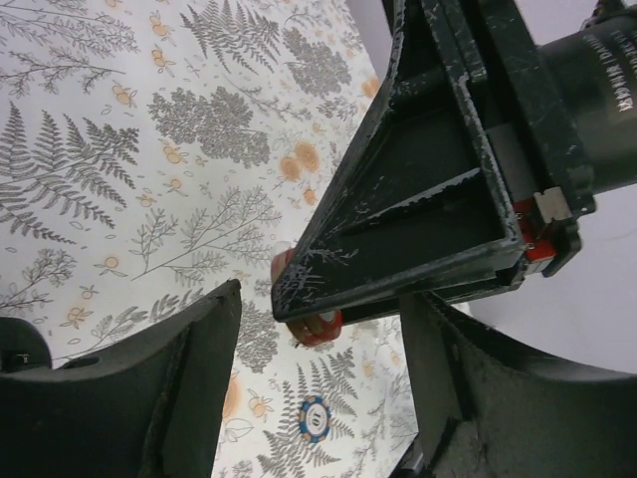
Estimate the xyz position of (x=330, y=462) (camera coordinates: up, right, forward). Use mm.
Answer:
(-209, 6, 364)

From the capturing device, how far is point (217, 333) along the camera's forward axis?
0.116 metres

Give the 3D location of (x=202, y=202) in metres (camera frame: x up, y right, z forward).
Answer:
(0.033, -0.108, 0.345)

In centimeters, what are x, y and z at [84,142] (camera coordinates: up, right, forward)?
(7.2, -17.7, 28.4)

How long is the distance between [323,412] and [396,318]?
0.591ft

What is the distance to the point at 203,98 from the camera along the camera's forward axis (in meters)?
0.381

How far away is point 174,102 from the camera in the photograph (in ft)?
1.164

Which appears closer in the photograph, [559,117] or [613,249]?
[559,117]

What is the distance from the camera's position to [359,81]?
2.085ft

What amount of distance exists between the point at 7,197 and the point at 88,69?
12.5 centimetres

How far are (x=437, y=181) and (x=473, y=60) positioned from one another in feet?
0.120

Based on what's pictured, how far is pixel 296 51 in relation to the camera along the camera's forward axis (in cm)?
52.4

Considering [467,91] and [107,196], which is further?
[107,196]

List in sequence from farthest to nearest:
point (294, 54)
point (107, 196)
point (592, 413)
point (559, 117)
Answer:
1. point (294, 54)
2. point (107, 196)
3. point (559, 117)
4. point (592, 413)

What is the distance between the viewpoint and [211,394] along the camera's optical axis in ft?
0.357

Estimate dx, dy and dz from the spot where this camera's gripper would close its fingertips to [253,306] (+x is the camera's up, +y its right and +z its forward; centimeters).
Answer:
(-4.0, -6.2, 20.4)

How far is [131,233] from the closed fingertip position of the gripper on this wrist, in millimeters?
203

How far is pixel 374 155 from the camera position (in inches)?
5.22

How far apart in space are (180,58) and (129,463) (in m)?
0.389

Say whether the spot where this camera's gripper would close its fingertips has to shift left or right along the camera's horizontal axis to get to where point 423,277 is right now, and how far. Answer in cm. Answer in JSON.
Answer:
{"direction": "right", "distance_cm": 3.0}

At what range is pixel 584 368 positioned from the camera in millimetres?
66

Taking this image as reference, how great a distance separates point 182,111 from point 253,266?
15.8cm

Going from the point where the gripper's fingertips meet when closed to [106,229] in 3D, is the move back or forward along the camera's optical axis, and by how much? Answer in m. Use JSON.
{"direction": "forward", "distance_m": 0.130}

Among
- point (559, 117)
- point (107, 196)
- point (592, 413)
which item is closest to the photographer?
point (592, 413)

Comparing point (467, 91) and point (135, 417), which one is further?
point (467, 91)

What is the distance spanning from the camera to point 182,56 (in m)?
0.377

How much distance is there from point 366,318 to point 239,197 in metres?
0.247
